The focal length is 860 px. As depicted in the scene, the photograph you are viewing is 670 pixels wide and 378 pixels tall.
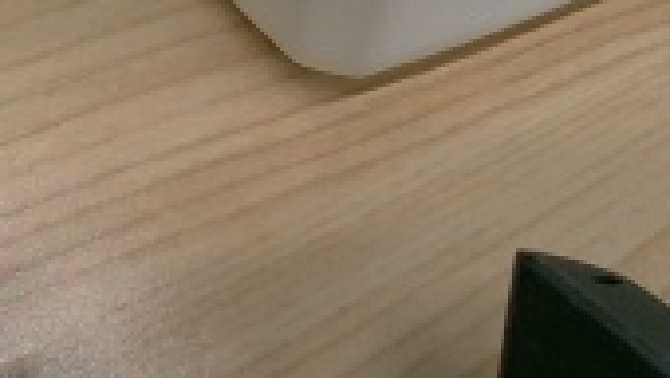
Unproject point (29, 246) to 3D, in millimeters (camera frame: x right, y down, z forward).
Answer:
(-42, 8, 113)

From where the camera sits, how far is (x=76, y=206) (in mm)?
118

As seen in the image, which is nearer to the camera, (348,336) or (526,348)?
(526,348)

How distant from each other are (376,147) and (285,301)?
3.0cm

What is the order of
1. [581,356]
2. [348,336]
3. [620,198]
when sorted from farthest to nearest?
[620,198] → [348,336] → [581,356]

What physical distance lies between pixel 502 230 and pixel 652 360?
0.059 meters

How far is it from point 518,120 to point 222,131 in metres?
0.046

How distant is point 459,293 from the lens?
12.3 centimetres

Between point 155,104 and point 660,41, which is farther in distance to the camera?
point 660,41

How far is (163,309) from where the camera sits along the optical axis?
0.112 m

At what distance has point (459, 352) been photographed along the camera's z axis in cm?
11.8

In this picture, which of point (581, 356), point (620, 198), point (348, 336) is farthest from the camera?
point (620, 198)

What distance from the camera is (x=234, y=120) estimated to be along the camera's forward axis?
0.132m

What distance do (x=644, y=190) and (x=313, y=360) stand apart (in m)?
0.058

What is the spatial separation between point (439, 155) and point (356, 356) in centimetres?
3.6

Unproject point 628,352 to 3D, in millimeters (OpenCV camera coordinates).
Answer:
(23, 13, 74)

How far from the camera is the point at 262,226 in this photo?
0.122 metres

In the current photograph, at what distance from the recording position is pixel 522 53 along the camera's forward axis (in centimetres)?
14.9

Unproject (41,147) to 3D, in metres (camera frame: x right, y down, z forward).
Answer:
(-0.043, -0.006, 0.123)

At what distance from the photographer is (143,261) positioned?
11.6 cm

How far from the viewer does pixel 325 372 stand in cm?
11.2

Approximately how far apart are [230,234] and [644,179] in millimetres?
63
